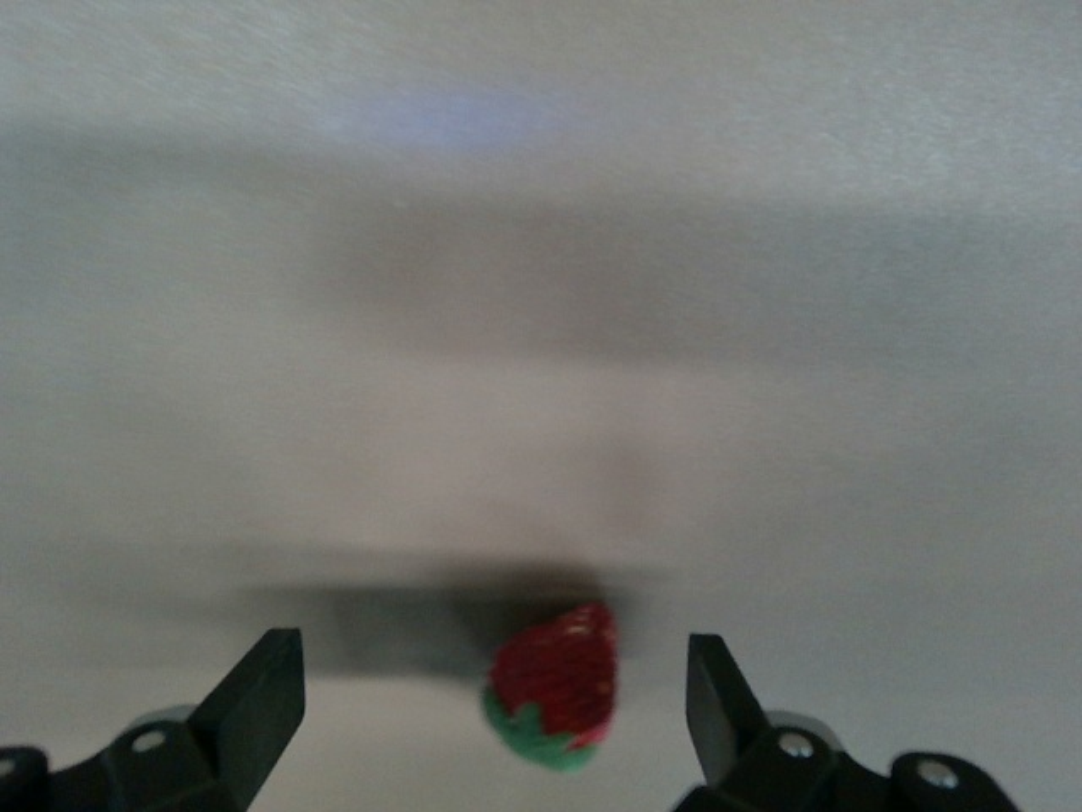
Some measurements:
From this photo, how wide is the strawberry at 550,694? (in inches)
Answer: 1.1 inches.
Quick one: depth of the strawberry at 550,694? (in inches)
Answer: 5.5 inches.
